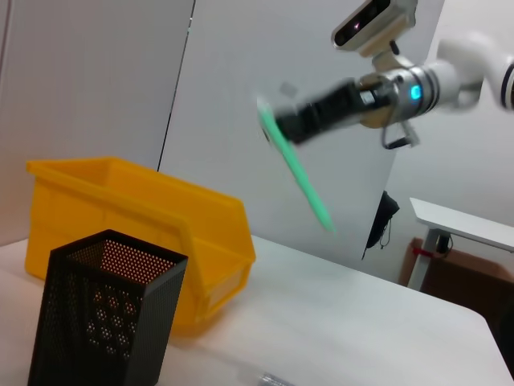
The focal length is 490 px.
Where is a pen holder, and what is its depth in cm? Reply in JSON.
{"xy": [113, 285], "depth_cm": 31.4}
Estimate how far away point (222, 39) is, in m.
0.876
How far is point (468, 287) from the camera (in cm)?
236.6
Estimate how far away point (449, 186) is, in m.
2.556
